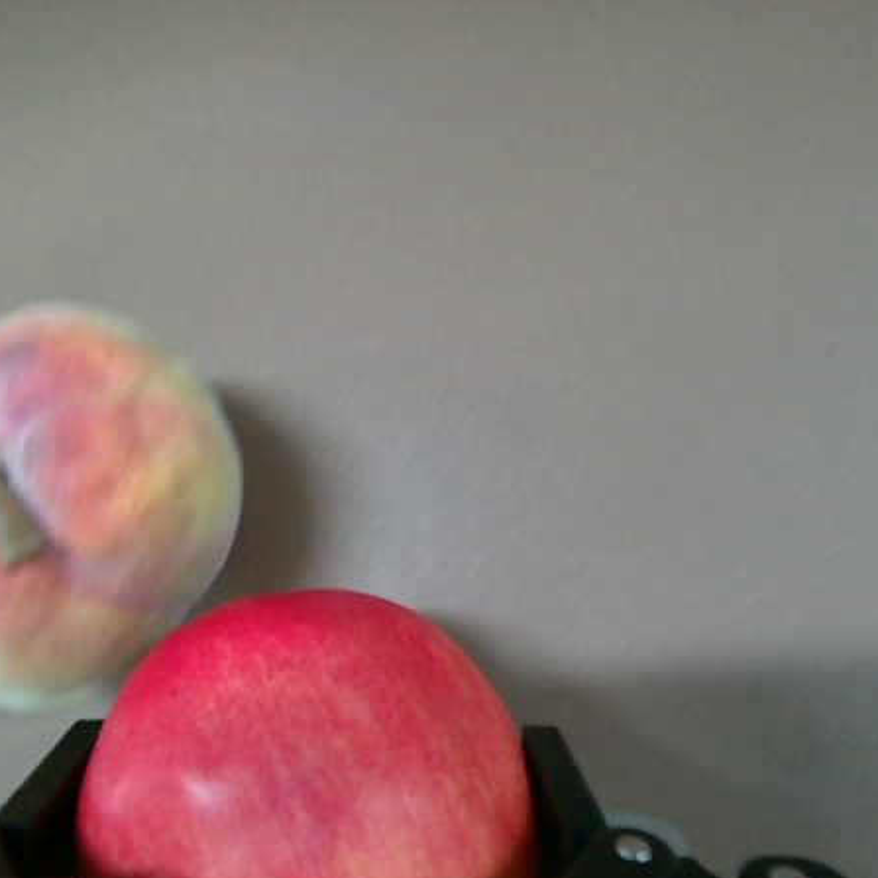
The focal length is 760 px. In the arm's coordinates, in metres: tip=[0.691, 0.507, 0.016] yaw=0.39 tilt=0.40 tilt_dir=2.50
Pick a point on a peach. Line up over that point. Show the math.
Peach: at (40, 492)
Where the gripper would land: (324, 747)
Gap right in the image ≈ -0.038 m
Gap up in the image ≈ 0.048 m
Image right, in the arm's axes = (cos(yaw), sin(yaw)) = (cos(0.39), sin(0.39)) = (0.925, 0.380)
Image up, in the arm's axes = (-sin(yaw), cos(yaw)) = (-0.380, 0.925)
Move = gap right × image right + gap up × image up = -0.038 × (0.925, 0.380) + 0.048 × (-0.380, 0.925) = (-0.053, 0.030) m
Goal = tip + move = (0.691, 0.507) + (-0.053, 0.030) = (0.638, 0.537) m
Length of the move = √((-0.053)² + 0.030²) = 0.061 m
Already lined up (within 0.02 m)? 0.061 ≥ 0.02, so no
